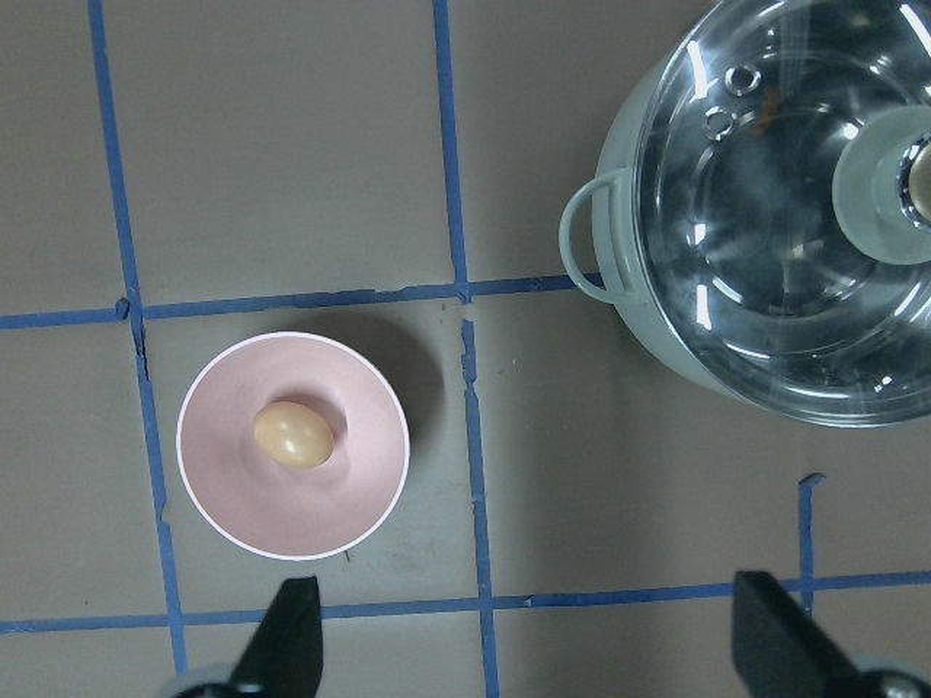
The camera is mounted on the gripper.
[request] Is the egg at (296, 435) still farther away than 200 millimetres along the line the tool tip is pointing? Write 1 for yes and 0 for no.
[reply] 1
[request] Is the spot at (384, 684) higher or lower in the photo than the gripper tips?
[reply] lower
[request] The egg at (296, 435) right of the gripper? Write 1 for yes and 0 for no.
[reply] 0
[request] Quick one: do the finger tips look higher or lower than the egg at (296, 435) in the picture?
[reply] lower
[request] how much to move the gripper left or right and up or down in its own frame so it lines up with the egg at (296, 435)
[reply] left 132 millimetres, then down 33 millimetres
